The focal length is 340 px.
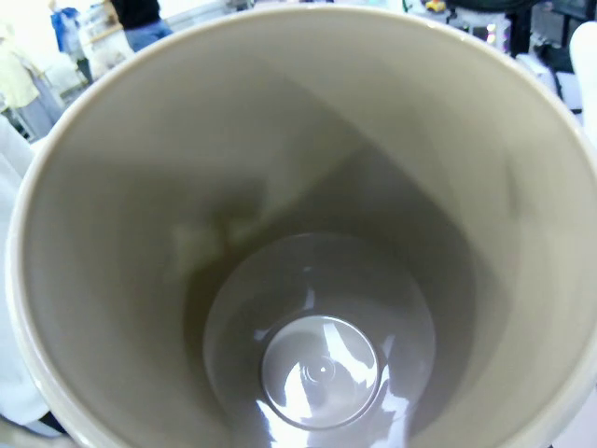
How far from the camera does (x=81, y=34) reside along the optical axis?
232.3 cm

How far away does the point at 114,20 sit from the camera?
93.15 inches

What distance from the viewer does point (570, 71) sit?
1215mm

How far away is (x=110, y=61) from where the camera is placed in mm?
2531

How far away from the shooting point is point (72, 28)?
2.420 meters

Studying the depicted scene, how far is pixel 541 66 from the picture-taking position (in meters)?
1.298

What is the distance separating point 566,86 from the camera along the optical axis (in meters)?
1.274

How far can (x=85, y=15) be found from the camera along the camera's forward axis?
225.5 cm

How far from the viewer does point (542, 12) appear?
70.83 inches
